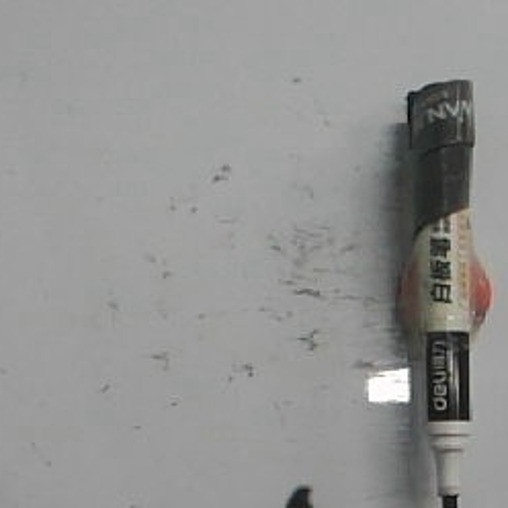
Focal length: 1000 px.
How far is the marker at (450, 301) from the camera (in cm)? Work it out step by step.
Physical span ≈ 3.0 cm
Edge pixels: (398, 301), (490, 301)
Span in pixels = 490 − 398 = 92 px
Distance from the camera = focal length × physical span ÷ span in pixels = 1000 × 3.0 ÷ 92 = 32.6 cm
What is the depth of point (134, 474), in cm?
33.6
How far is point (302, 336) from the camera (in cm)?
34.0
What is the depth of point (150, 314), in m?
0.34
